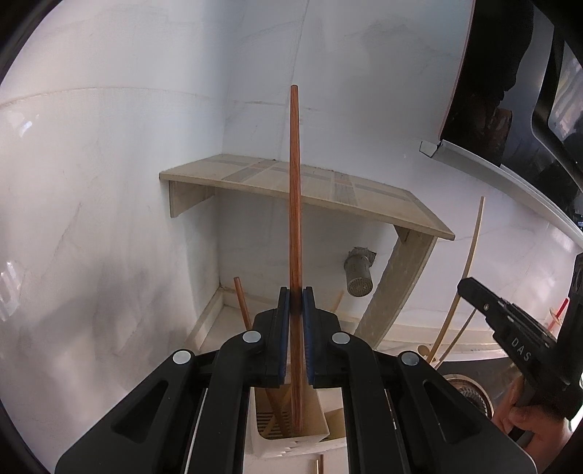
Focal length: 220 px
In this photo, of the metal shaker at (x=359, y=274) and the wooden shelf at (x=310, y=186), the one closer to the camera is the wooden shelf.
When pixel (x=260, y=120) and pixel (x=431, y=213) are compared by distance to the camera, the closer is pixel (x=431, y=213).
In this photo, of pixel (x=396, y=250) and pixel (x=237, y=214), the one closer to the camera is pixel (x=396, y=250).
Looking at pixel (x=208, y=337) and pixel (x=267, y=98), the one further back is pixel (x=208, y=337).
